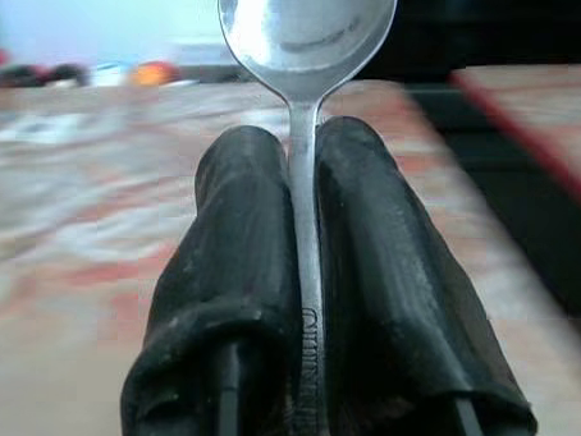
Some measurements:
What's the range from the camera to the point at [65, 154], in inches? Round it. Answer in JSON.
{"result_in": 19}
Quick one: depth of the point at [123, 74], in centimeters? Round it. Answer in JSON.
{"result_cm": 87}
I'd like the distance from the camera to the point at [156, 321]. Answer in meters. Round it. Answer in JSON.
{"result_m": 0.07}
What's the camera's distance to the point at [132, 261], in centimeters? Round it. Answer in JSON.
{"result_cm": 31}
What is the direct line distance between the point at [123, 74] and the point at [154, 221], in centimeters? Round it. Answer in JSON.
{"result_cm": 61}
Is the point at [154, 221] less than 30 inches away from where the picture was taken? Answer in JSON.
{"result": true}
